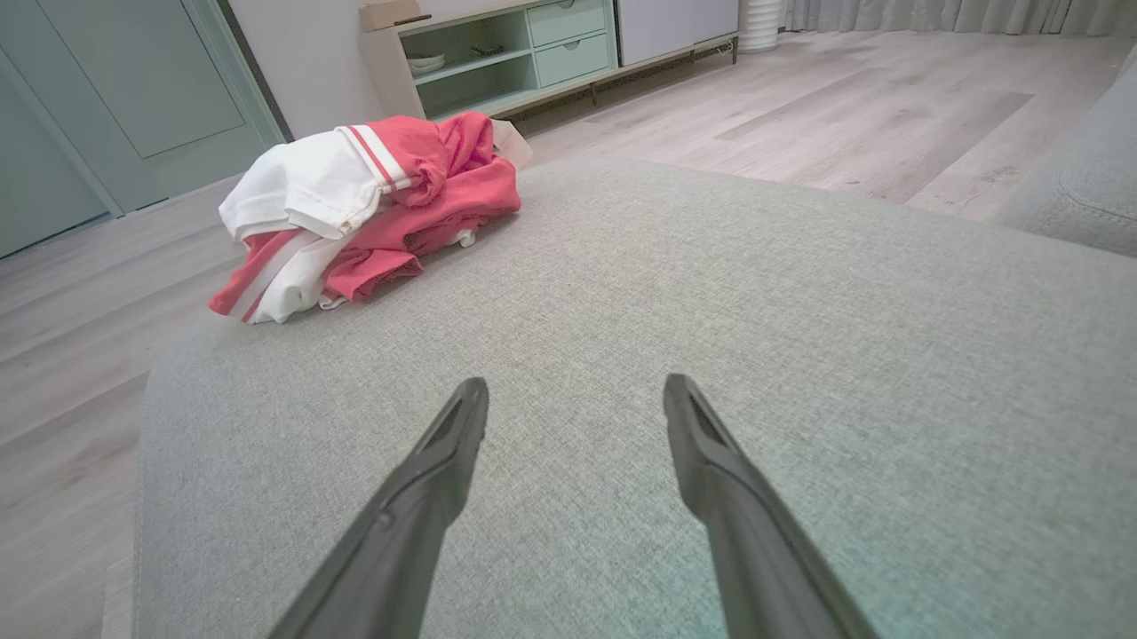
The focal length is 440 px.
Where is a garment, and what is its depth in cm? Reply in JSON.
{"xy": [357, 198], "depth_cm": 27.3}
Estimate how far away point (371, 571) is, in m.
0.060
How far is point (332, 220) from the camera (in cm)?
25.8
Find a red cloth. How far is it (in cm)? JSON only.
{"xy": [464, 193], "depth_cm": 30.7}
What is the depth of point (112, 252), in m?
1.842
